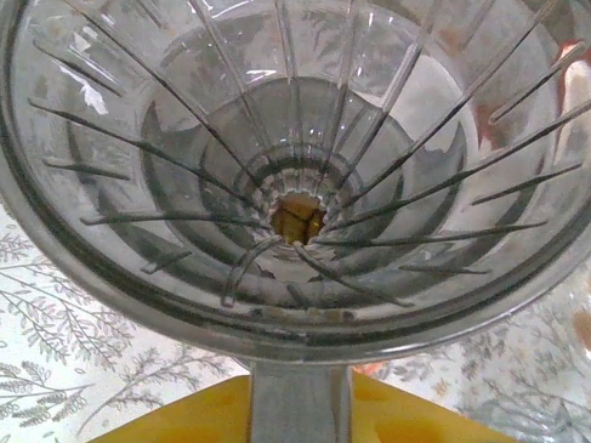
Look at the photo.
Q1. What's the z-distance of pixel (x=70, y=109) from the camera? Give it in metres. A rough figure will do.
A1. 0.09 metres

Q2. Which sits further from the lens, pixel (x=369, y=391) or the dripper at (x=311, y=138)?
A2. The dripper at (x=311, y=138)

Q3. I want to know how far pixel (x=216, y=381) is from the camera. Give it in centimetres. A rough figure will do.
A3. 31 centimetres

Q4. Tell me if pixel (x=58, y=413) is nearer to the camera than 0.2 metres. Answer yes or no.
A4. No

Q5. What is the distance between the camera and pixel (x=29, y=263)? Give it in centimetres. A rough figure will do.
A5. 29 centimetres

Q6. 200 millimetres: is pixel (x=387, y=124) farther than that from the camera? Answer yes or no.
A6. No

